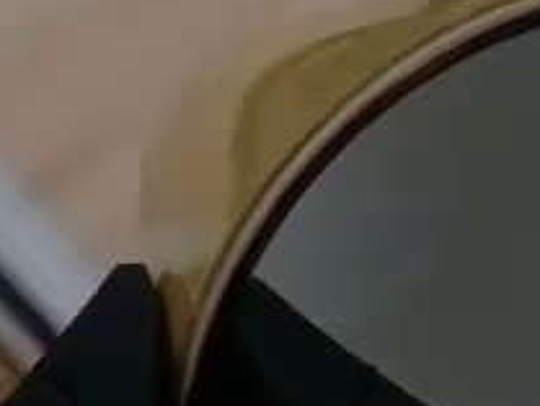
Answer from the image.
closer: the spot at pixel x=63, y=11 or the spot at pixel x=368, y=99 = spot at pixel x=368, y=99
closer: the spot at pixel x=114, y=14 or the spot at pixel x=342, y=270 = spot at pixel x=342, y=270
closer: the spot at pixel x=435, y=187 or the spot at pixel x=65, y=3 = spot at pixel x=435, y=187
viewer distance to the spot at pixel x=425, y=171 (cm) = 13.6
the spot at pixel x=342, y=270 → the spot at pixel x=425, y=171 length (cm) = 2.0
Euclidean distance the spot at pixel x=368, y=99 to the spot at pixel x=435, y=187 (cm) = 5.1
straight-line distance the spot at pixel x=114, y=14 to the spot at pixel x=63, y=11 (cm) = 2.5
